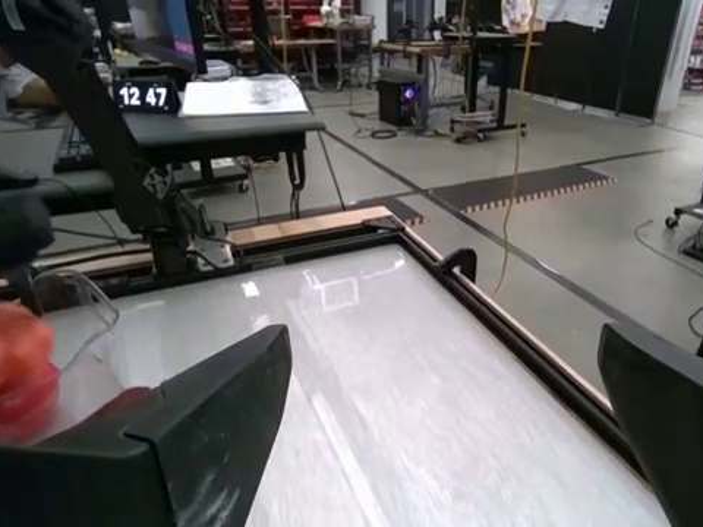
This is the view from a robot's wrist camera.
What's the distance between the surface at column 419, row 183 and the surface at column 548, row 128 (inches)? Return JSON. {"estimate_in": 94.2}
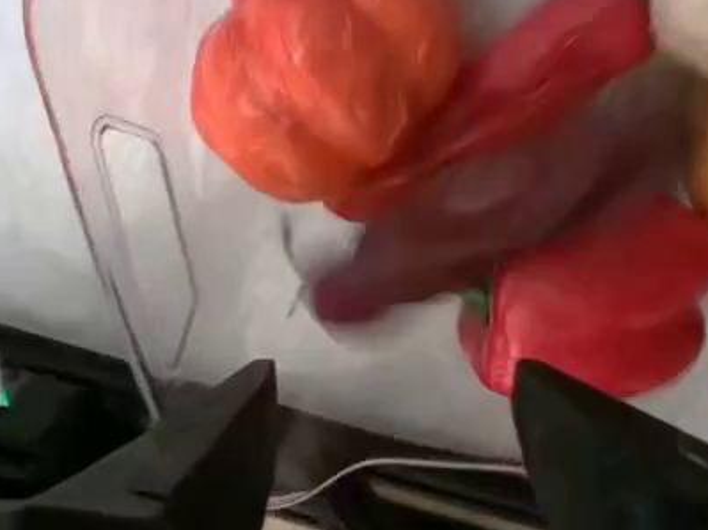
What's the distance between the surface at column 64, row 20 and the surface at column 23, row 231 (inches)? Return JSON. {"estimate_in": 4.2}
